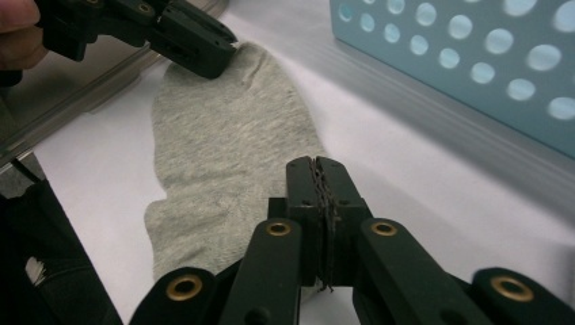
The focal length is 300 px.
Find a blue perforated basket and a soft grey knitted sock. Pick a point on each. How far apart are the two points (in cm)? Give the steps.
Blue perforated basket: pixel (486, 49), depth: about 11.2 cm
Soft grey knitted sock: pixel (233, 129), depth: about 14.7 cm
Offset in the image plane: about 10.6 cm
Depth offset = 14.7 - 11.2 = 3.5 cm
Straight-line distance = sqrt(offset in the image plane^2 + depth offset^2) = sqrt(10.6^2 + 3.5^2) = 11.2 cm
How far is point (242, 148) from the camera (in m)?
0.14
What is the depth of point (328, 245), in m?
0.07
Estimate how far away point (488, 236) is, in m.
0.11
